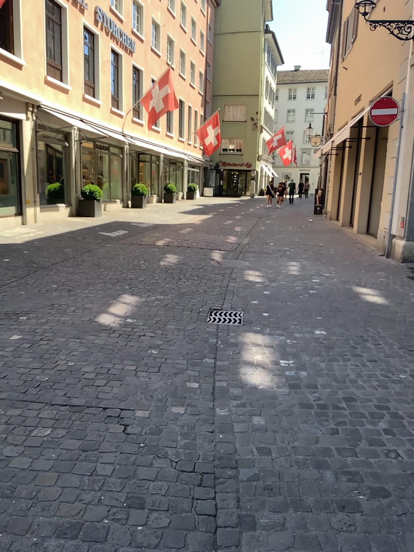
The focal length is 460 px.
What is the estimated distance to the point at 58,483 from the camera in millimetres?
2090

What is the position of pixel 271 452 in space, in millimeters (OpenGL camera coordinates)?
(334, -933, -2406)

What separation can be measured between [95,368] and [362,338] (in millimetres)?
2419

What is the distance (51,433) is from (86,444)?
23 centimetres

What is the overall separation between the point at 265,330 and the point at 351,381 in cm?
134

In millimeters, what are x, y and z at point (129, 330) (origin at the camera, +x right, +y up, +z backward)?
(-742, -525, -4352)

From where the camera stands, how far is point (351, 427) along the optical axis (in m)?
2.66

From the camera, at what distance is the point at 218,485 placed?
2139 mm

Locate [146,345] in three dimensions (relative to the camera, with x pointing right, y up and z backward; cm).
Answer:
(-53, -61, -400)

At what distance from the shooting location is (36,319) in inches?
176

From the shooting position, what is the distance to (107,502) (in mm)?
1977

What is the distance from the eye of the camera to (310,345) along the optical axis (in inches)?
161

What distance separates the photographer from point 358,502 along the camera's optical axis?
79.9 inches

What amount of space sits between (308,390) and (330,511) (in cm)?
122

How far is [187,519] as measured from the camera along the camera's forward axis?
1.90 m

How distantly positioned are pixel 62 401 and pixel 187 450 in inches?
36.7

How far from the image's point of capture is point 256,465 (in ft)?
7.54

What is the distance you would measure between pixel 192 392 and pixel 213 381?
0.25 metres
